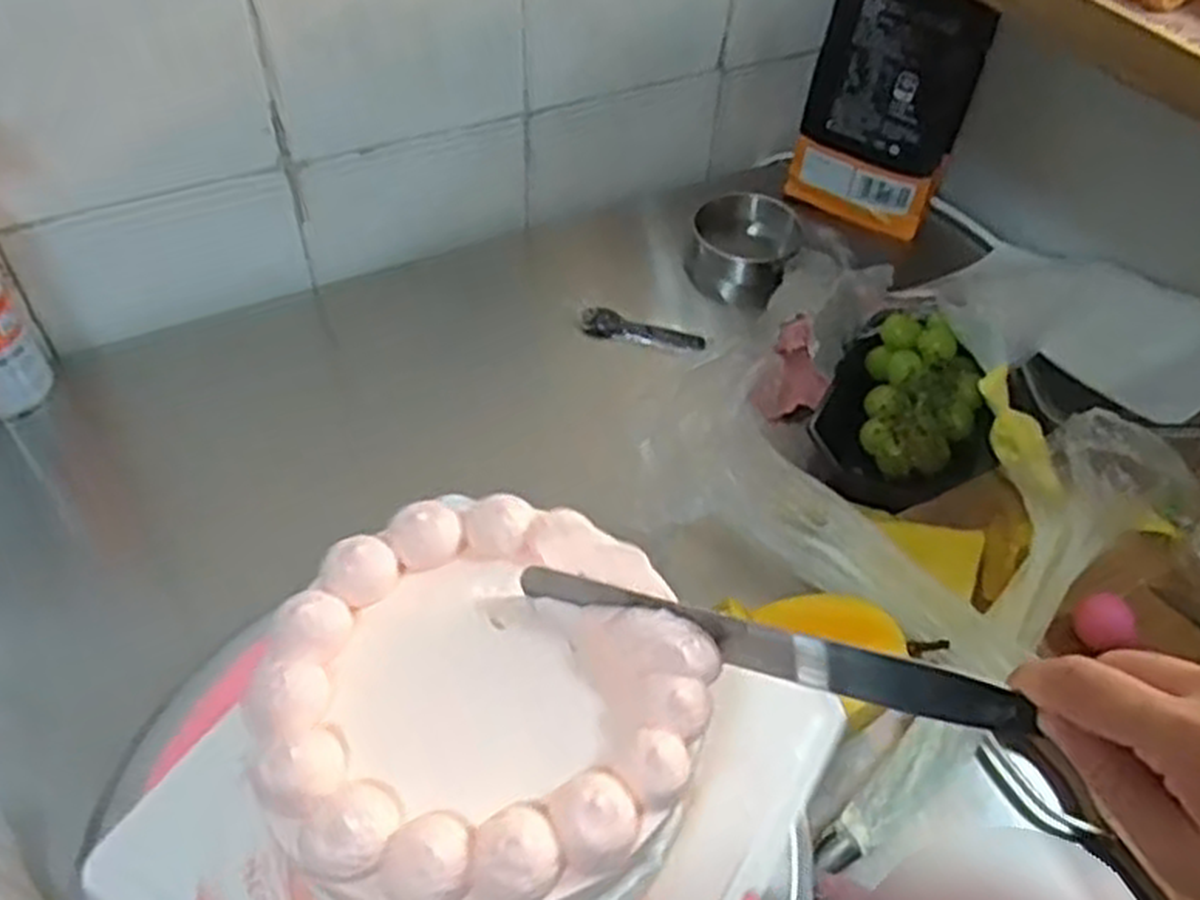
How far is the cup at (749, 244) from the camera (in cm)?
90.0
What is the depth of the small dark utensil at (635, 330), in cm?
81.3
